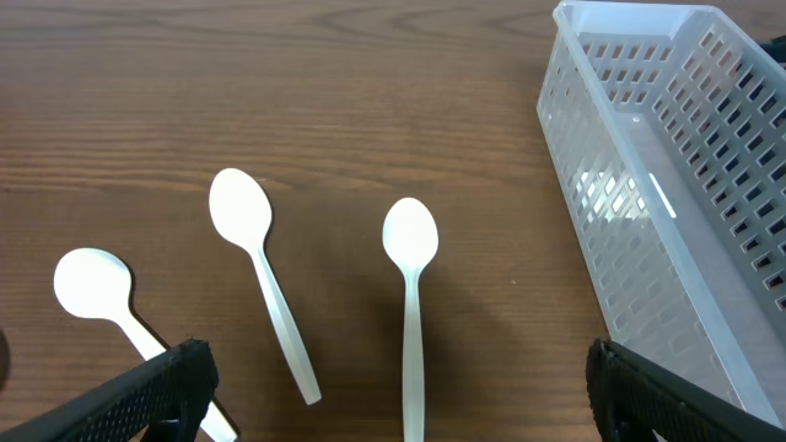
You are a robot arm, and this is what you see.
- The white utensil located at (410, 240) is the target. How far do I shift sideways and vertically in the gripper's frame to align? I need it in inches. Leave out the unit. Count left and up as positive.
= -0.4, -2.2
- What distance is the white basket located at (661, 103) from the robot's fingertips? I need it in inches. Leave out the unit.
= 14.5
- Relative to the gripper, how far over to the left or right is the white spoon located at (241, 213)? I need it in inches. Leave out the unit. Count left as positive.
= 4.1
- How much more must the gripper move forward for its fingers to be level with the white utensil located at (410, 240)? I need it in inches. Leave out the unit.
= 6.5
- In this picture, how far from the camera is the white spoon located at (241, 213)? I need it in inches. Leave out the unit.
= 10.6
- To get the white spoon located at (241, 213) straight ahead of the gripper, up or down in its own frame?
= down
